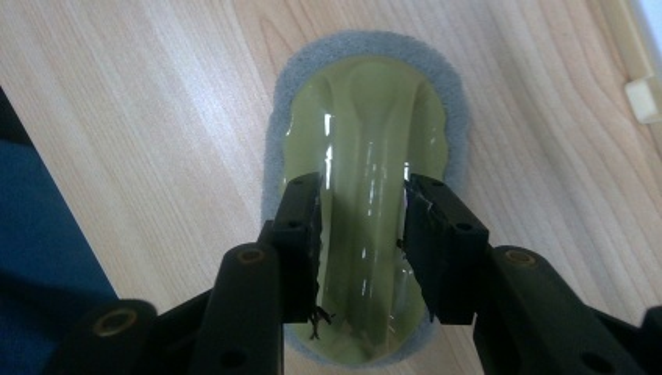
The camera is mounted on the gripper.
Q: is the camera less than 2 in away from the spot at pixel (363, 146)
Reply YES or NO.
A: NO.
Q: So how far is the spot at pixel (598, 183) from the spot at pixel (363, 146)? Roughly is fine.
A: Close to 5 in.
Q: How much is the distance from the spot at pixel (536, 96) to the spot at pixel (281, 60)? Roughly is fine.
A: Looks like 4 in.
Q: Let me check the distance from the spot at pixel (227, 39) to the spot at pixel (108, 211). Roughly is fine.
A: It's about 4 in.
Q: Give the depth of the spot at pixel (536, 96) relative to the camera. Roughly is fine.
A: I'd say 6 in.
